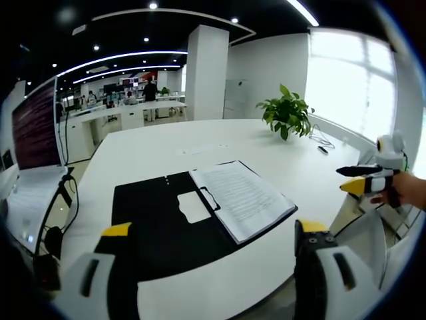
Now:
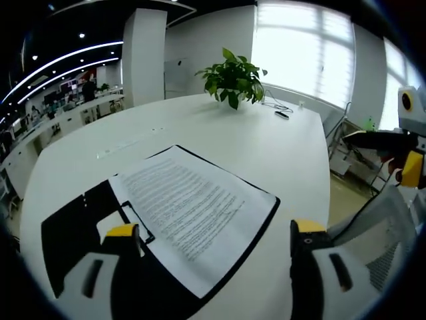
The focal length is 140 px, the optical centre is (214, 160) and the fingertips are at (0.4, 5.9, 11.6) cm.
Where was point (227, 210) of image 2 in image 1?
[264, 203]
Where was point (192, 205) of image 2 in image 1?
[245, 196]
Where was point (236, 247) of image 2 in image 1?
[267, 221]
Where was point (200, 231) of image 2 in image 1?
[247, 209]
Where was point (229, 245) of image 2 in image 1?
[262, 219]
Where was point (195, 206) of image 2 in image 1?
[247, 197]
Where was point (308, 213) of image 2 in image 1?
[317, 217]
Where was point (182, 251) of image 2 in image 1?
[235, 216]
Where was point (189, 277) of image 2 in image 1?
[236, 230]
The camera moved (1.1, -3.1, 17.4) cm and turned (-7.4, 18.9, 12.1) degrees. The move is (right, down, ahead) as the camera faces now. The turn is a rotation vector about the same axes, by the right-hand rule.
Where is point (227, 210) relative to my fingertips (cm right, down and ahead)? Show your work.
In image 1: (264, 203)
Lens distortion: small
Without the rotation = (264, 203) rotated by (7.4, -18.9, -12.1) degrees = (221, 176)
Disparity in y = 176 - 210 = -34 px
Pixels from centre = 176 - 160 = 16 px
Depth = (focal length · move down - pixels from centre · move ahead) / disparity = (140 · (-3.1) - 16 · 17.4) / (-34) = (-434 - 278.4) / (-34) = -712.4 / (-34) = 21.0 cm
Right of the camera ≈ 2.0 cm
Down from the camera ≈ 7.9 cm
Offset = (right, down, depth) - fingertips = (2.0, 7.9, 21.0) - (0.4, 5.9, 11.6) = (1.6, 2.0, 9.4) cm
Would closing now pinch that exact spot? no
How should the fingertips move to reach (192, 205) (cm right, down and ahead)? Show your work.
In image 1: (245, 196)
Lens distortion: small
Without the rotation = (245, 196) rotated by (7.4, -18.9, -12.1) degrees = (203, 174)
Disparity in y = 174 - 205 = -31 px
Pixels from centre = 174 - 160 = 14 px
Depth = (focal length · move down - pixels from centre · move ahead) / disparity = (140 · (-3.1) - 14 · 17.4) / (-31) = (-434 - 243.6) / (-31) = -677.6 / (-31) = 21.9 cm
Right of the camera ≈ -3.7 cm
Down from the camera ≈ 7.5 cm
Offset = (right, down, depth) - fingertips = (-3.7, 7.5, 21.9) - (0.4, 5.9, 11.6) = (-4.1, 1.6, 10.3) cm
Would closing now pinch that exact spot? no
